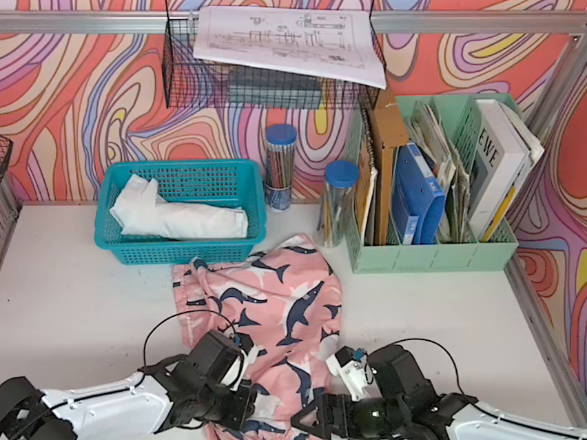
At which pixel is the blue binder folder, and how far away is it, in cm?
(419, 194), 97.0 cm
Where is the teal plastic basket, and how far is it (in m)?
(150, 211), 1.121 m
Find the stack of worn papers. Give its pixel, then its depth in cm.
(457, 221), 101.9 cm
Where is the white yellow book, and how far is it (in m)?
(508, 150), 0.944 m
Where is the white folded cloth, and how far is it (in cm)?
(139, 209), 111.7 cm
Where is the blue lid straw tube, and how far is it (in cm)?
(342, 180), 98.0 cm
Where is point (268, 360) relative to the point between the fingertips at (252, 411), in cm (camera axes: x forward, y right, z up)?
7.2, 3.3, 7.3
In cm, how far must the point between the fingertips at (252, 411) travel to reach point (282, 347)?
14.7
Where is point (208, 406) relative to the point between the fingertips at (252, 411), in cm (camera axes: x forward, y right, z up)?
-13.9, -7.0, 5.1
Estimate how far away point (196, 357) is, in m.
0.710
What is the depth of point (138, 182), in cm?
116.6
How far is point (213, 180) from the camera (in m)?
1.207
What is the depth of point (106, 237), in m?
1.059
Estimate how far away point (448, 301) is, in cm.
104.0
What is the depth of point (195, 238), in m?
1.104
